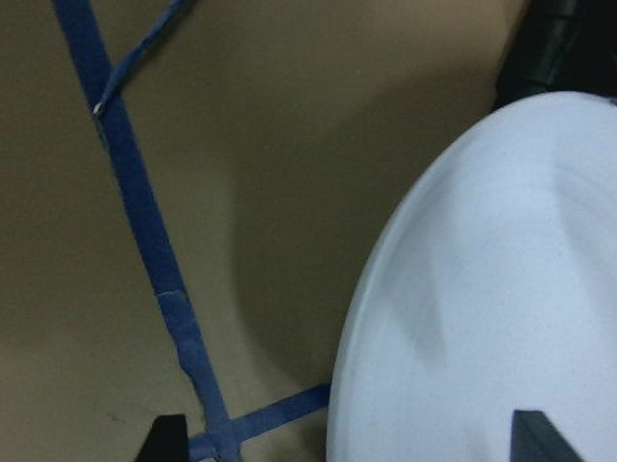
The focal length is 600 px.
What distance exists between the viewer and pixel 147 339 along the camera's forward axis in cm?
20.0

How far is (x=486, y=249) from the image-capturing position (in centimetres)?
20.5

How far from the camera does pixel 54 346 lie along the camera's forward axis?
0.623ft

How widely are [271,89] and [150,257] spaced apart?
0.219ft

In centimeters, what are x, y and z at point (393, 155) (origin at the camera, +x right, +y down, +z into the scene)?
(3.0, -2.7, 21.5)

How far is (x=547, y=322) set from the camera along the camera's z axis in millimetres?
223

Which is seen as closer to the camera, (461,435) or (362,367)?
(362,367)

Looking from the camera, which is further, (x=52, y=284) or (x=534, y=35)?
(x=534, y=35)

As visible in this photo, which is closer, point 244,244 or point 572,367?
point 244,244

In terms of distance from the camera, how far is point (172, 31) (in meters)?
0.181

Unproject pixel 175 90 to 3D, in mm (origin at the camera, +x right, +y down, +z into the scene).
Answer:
(-41, -43, 185)

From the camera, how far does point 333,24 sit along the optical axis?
0.197 metres

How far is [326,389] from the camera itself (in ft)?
0.741

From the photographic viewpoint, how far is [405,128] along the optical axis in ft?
0.701

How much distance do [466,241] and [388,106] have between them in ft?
0.176

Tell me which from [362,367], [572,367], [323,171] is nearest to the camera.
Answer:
[362,367]

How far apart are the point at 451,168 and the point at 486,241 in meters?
0.037

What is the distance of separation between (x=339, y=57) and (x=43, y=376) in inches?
5.53

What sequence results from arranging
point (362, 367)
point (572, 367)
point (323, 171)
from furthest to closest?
point (572, 367), point (323, 171), point (362, 367)

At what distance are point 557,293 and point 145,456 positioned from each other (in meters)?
0.159

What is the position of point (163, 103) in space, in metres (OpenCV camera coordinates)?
(-0.045, -0.039, 0.185)

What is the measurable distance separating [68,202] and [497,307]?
146 mm

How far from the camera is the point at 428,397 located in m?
0.206
